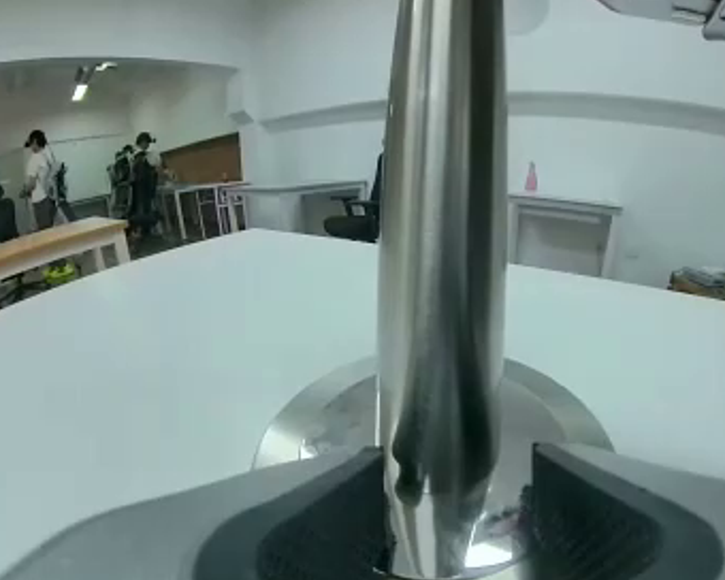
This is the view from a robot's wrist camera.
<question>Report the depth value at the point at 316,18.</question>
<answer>2.745 meters, roughly.</answer>
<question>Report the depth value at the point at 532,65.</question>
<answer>1.757 meters, roughly.</answer>
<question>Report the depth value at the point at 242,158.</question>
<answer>4.126 meters, roughly.</answer>
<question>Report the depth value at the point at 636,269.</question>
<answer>1.741 meters, roughly.</answer>
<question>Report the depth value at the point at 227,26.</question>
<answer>3.125 meters, roughly.</answer>
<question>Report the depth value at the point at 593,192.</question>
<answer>1.790 meters, roughly.</answer>
